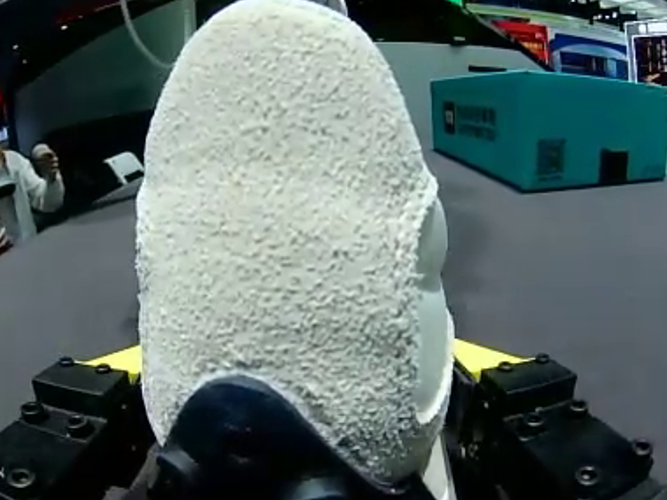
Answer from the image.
1. depth of the spot at <258, 142>
[mm] Return JSON.
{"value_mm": 58}
2. depth of the spot at <60, 102>
[mm] Return JSON.
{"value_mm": 2189}
3. depth of the spot at <494, 51>
[mm] Return JSON.
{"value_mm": 2287}
4. depth of the spot at <529, 206>
[mm] Return JSON.
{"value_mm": 350}
5. depth of the spot at <609, 157>
[mm] Return JSON.
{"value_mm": 379}
6. depth of the spot at <9, 71>
[mm] Return JSON.
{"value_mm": 2034}
